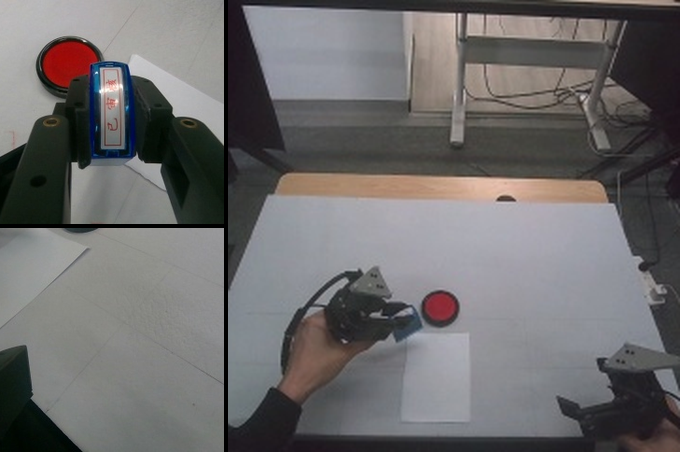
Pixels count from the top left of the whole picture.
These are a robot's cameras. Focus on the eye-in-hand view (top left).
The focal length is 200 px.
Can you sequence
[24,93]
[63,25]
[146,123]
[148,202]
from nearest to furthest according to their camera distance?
[146,123] → [148,202] → [24,93] → [63,25]

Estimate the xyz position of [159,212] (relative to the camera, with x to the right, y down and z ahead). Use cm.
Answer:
(3.8, 8.3, 17.0)

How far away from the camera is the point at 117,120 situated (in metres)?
0.100

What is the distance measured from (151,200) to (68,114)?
0.125 metres

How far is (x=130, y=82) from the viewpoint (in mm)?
106

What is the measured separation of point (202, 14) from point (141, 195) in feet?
0.778

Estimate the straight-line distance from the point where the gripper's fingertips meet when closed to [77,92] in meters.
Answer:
0.017

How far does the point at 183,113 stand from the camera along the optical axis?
21.0cm

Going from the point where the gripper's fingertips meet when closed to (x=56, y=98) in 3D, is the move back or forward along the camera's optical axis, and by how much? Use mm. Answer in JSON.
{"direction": "forward", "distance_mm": 90}

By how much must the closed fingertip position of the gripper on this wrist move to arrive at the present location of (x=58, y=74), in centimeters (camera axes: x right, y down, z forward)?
(-4.8, -3.3, 8.8)

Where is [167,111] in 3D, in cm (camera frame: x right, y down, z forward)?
(2.3, 0.0, 8.7)

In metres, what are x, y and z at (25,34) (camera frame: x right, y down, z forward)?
(-0.099, -0.089, 0.223)

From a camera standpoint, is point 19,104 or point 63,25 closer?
point 19,104

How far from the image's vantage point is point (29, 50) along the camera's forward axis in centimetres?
21.6

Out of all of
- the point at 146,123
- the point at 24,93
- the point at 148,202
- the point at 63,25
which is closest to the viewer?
the point at 146,123

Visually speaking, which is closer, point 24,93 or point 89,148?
point 89,148

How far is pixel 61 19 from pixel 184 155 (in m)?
0.225

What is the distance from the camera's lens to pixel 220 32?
0.857 ft

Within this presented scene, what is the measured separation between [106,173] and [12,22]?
0.656ft

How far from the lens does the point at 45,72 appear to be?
19.4 cm

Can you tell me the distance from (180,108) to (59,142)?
16.8 cm

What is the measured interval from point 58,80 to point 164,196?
142 millimetres

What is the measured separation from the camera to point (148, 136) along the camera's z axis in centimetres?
9.1

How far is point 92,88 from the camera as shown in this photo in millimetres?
103

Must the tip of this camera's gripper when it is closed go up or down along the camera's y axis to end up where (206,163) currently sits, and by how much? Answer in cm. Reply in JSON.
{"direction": "down", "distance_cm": 2.0}

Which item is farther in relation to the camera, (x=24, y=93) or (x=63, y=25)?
(x=63, y=25)

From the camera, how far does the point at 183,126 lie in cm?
8.1
